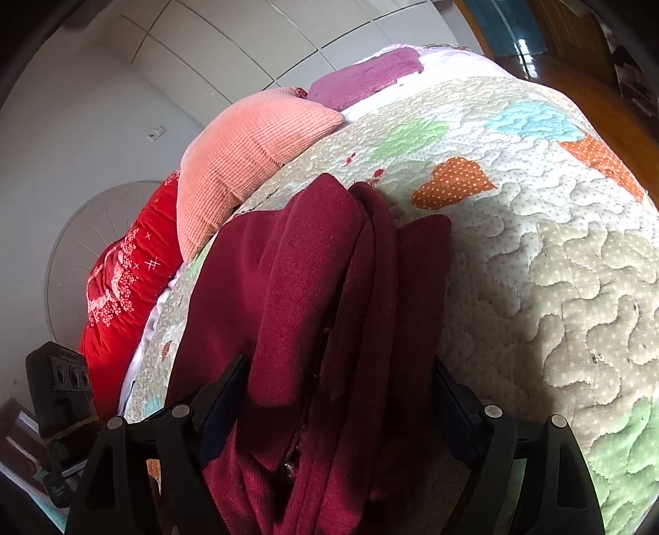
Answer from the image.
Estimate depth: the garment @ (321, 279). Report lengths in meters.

Roughly 0.105 meters.

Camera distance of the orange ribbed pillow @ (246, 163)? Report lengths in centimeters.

Roughly 38.5 centimeters.

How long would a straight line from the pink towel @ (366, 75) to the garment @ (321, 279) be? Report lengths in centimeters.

Roughly 60.0 centimeters.

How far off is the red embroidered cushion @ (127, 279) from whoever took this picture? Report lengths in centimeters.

Roughly 49.9 centimeters.

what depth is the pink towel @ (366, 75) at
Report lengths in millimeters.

Roughly 425 millimeters.

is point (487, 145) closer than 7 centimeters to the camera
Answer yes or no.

No.

